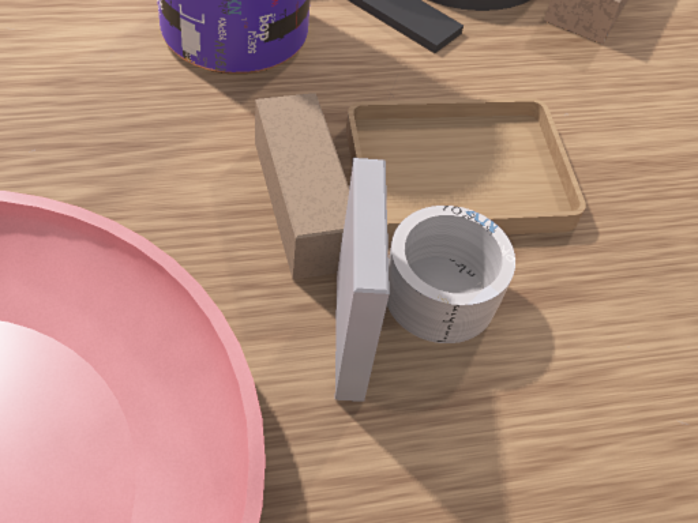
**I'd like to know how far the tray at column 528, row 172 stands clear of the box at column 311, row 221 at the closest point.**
0.8 centimetres

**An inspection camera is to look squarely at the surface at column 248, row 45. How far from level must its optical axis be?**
0 degrees

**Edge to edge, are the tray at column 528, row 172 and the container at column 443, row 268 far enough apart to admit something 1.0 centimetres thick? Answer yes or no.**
no

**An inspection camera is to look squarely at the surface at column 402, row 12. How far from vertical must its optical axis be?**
0 degrees

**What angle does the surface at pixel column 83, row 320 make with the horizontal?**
18 degrees

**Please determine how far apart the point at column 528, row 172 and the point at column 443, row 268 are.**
6.5 centimetres

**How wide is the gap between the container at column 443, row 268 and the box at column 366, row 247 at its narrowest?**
0.7 centimetres

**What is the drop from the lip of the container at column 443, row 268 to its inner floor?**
2.3 centimetres

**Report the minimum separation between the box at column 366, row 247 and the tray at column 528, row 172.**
2.0 centimetres

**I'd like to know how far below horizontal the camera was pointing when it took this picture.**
53 degrees

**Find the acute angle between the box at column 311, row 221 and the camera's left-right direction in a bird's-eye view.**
75 degrees

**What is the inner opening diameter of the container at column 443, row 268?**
3.4 centimetres

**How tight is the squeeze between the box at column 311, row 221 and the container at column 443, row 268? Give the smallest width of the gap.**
1.1 centimetres

